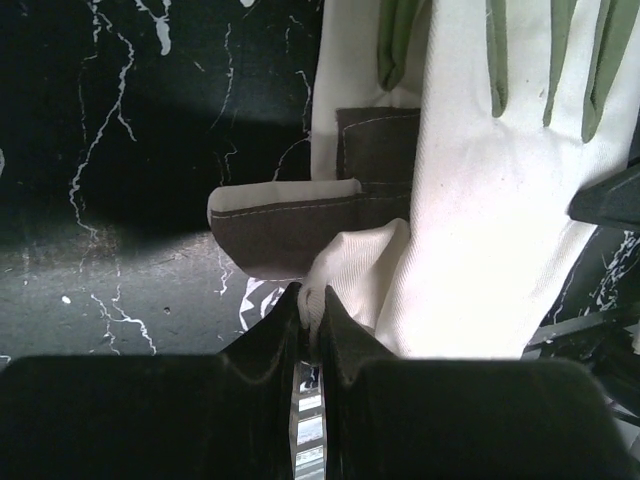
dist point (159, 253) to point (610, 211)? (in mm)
The distance of point (159, 253) from point (610, 211) is about 205 millimetres.
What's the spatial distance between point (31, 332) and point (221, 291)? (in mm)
Straight-line distance, point (31, 332) to point (221, 291): 76 millimetres.
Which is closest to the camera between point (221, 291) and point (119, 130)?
Point (221, 291) and point (119, 130) differ in depth, and the closer of them is point (119, 130).
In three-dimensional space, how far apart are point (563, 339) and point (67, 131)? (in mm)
The segment joining point (563, 339) and point (67, 131) has a length of 405 millimetres.
